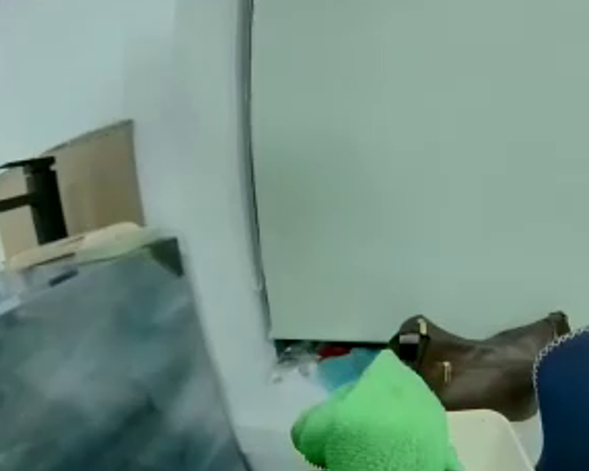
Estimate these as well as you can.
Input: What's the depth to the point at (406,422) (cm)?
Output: Approx. 7.8 cm
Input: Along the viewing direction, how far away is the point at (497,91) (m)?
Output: Approx. 0.506 m
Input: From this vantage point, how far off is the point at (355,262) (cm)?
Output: Approx. 66.1 cm
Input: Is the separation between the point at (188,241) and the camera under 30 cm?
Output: No
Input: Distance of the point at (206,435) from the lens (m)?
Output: Approx. 0.511 m
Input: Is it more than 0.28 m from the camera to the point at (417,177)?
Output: Yes
